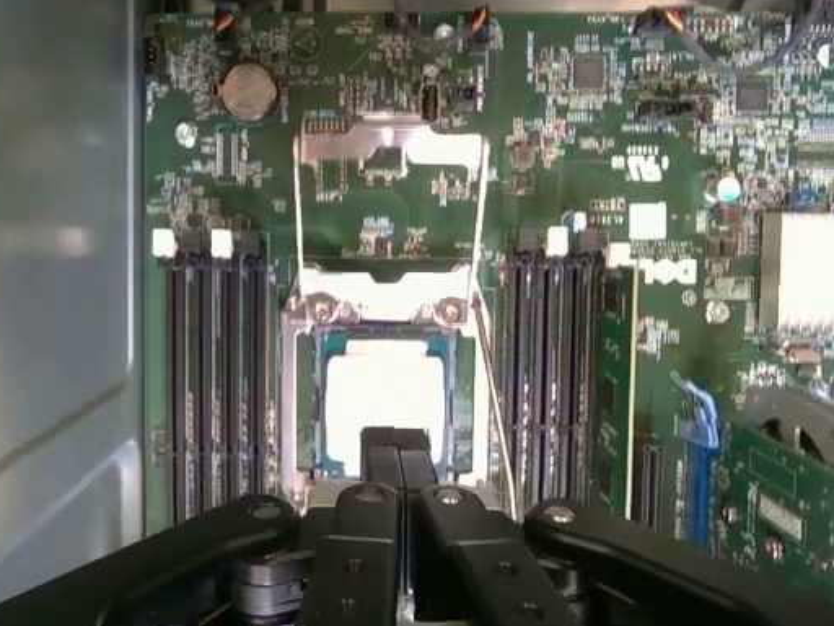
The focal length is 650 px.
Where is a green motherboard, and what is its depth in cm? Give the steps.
Pixel: (593, 222)
Edge pixels: (501, 495), (506, 14)
Span in the image = √((506 − 501)² + (495 − 14)²) = 481 px
Actual span ≈ 17.4 cm
Distance = focal length × actual span ÷ span in the image = 650 × 17.4 ÷ 481 = 23.5 cm
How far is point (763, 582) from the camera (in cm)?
8.6
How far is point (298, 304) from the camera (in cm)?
23.3
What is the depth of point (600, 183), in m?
0.23
